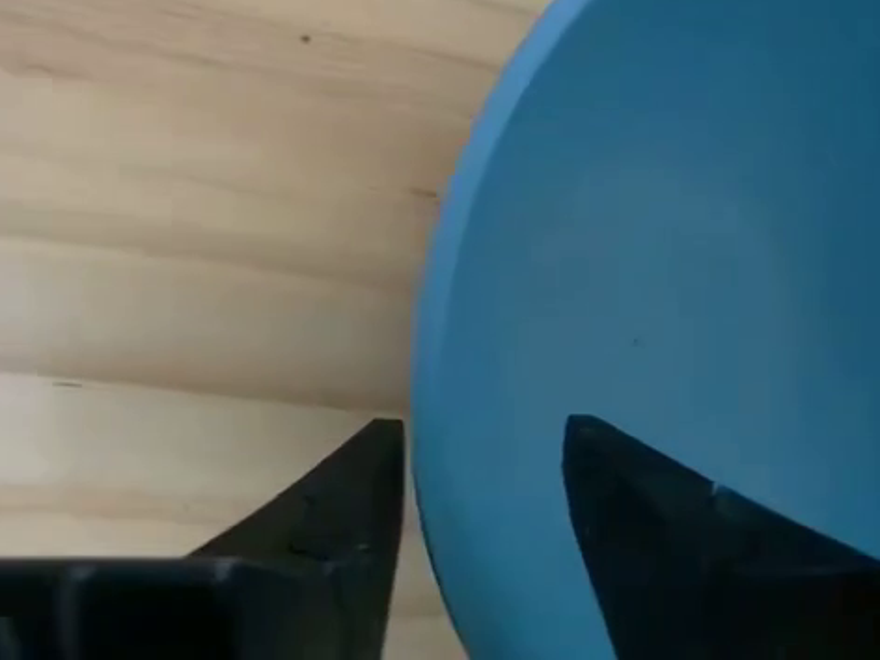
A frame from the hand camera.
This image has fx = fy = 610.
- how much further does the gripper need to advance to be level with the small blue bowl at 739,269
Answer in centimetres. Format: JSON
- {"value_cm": 6.2}
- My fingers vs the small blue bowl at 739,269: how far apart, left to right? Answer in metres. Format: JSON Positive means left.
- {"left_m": -0.071}
